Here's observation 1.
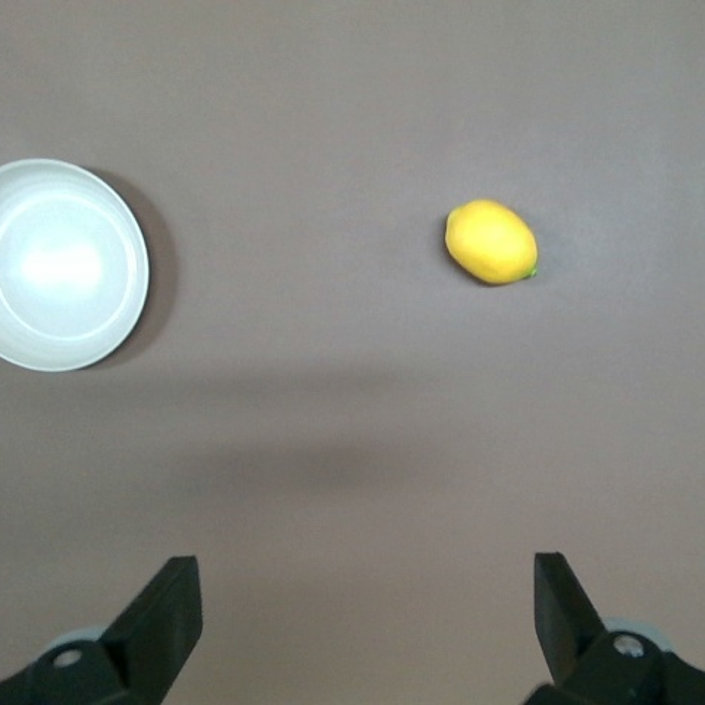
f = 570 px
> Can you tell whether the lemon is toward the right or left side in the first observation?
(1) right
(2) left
1
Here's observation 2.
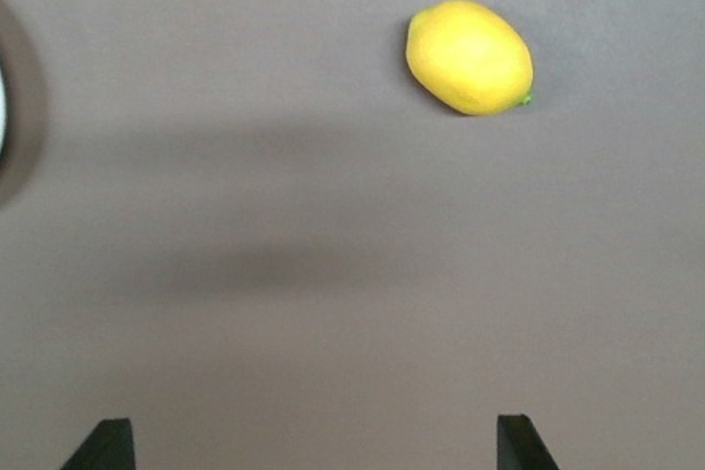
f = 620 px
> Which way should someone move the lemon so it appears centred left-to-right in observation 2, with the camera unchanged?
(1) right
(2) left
2
